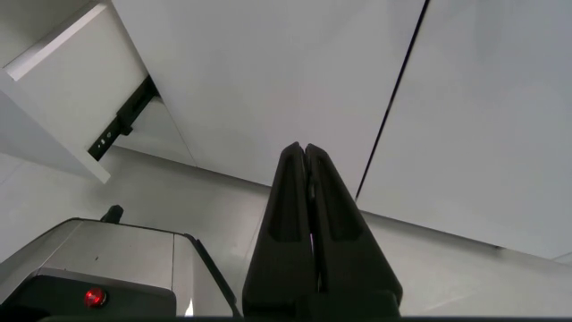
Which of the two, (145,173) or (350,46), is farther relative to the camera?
(145,173)

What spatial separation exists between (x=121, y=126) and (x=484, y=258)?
2.449 feet

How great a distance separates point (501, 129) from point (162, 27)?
0.43 meters

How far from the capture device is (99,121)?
0.42 m

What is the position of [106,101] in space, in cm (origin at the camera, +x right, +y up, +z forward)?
(-26.1, 8.7, 42.6)

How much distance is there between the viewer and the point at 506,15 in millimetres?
240

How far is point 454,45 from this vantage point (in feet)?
0.89

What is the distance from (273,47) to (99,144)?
0.30 metres

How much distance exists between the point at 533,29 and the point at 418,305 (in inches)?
20.49

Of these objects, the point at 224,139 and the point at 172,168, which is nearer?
the point at 224,139

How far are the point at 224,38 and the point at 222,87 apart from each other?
8.3cm

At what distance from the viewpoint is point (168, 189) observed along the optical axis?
75.1cm

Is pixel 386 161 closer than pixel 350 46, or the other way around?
pixel 350 46

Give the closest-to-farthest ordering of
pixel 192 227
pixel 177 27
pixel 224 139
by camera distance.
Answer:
pixel 177 27 < pixel 224 139 < pixel 192 227

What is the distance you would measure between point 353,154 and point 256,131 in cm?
15.9

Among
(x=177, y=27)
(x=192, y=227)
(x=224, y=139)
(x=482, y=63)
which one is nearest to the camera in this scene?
(x=482, y=63)

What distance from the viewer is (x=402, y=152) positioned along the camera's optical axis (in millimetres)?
409

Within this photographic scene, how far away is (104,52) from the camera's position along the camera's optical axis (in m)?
0.40

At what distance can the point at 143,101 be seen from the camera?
19.07 inches

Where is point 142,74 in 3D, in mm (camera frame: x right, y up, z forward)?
(-233, 140, 475)

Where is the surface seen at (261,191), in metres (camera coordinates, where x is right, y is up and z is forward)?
(-0.059, -0.078, 0.732)

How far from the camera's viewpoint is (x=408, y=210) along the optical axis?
52.2cm

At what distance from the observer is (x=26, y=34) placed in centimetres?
54.8
